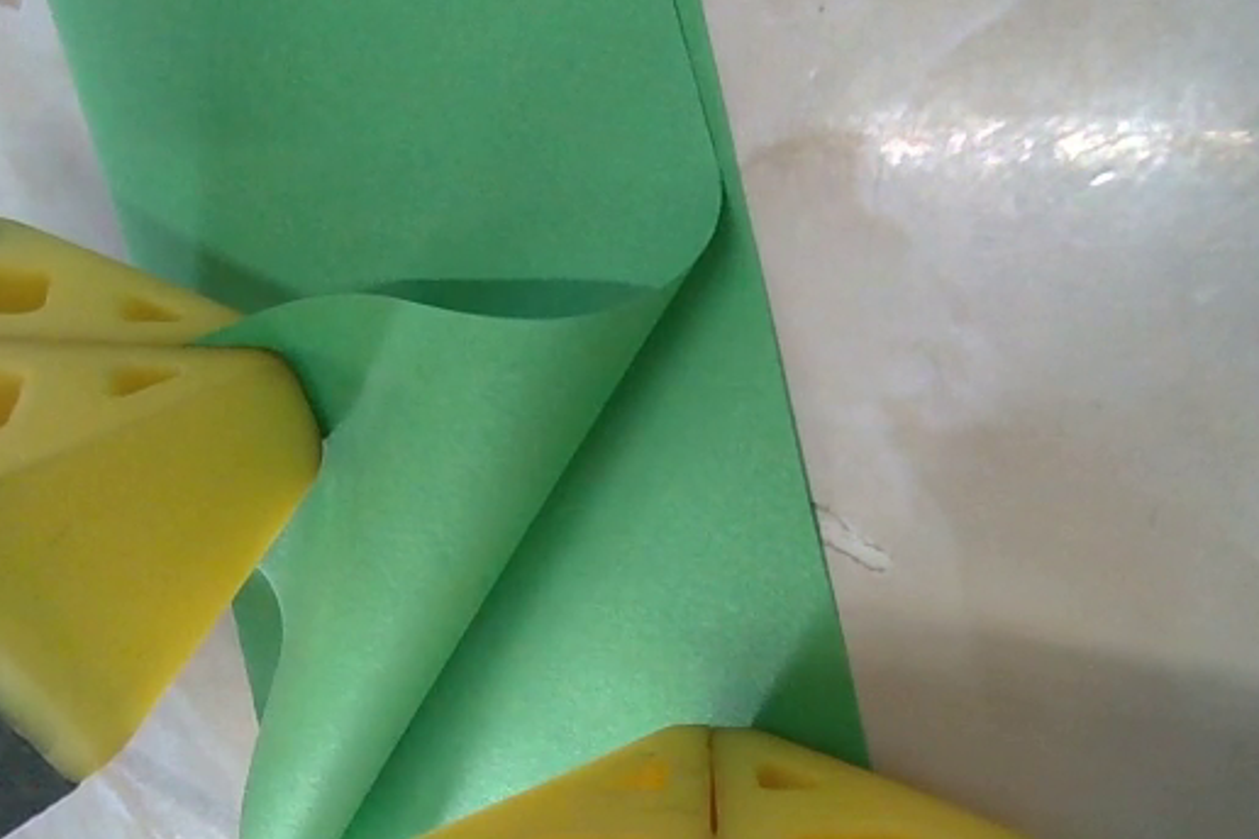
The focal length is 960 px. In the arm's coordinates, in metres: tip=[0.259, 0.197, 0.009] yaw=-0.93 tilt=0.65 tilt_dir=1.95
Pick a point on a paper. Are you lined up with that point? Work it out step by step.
Paper: at (581, 528)
Where the gripper would land if lowered straight down: (717, 771)
Error right in the picture ≈ -0.013 m
Error up in the picture ≈ 0.024 m
Picture right, in the arm's axes = (cos(yaw), sin(yaw)) = (cos(-0.93), sin(-0.93)) = (0.598, -0.802)
Picture up, in the arm's axes = (-sin(yaw), cos(yaw)) = (0.802, 0.598)
Move = error right × picture right + error up × picture up = -0.013 × (0.598, -0.802) + 0.024 × (0.802, 0.598) = (0.011, 0.025) m
Goal = tip + move = (0.259, 0.197) + (0.011, 0.025) = (0.270, 0.222) m
Distance to move = √(0.011² + 0.025²) = 0.027 m
Lined up (within 0.02 m)? 0.027 ≥ 0.02, so no
